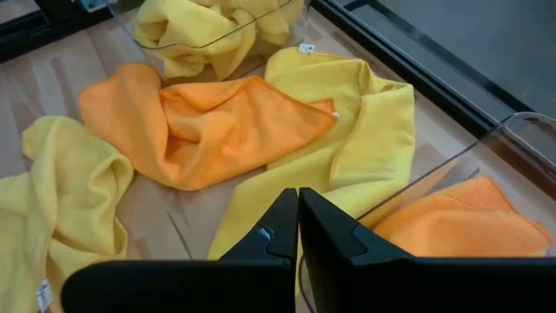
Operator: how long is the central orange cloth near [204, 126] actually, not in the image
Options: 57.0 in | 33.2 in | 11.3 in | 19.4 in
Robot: 11.3 in
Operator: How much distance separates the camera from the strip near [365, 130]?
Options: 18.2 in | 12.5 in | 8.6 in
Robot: 12.5 in
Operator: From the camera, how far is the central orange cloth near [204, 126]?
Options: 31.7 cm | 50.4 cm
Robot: 31.7 cm
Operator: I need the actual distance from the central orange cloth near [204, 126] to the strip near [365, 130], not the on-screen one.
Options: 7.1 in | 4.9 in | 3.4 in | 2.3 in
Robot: 7.1 in
